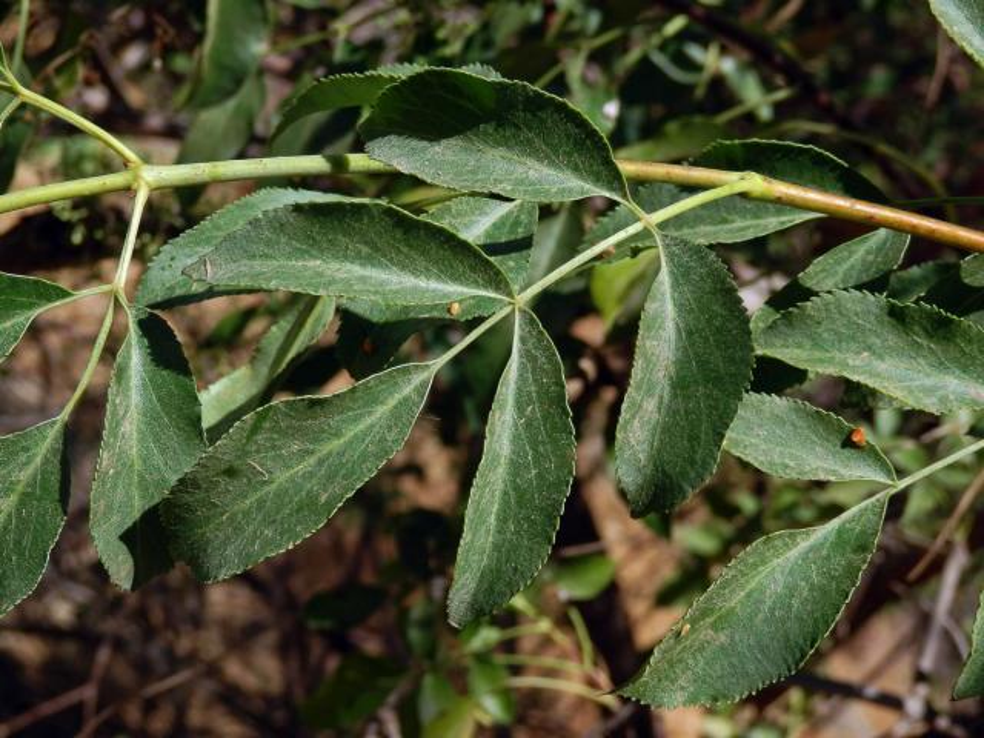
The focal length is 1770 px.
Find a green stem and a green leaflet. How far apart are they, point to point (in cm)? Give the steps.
Green stem: pixel (601, 248), depth ≈ 31.9 cm
Green leaflet: pixel (351, 255), depth ≈ 31.0 cm
Offset across the image ≈ 4.5 cm
Depth offset = 31.9 - 31.0 = 0.9 cm
Total distance = sqrt(offset across the image^2 + depth offset^2) = sqrt(4.5^2 + 0.9^2) = 4.6 cm
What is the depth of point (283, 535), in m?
0.309
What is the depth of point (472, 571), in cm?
31.2
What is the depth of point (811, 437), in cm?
33.5
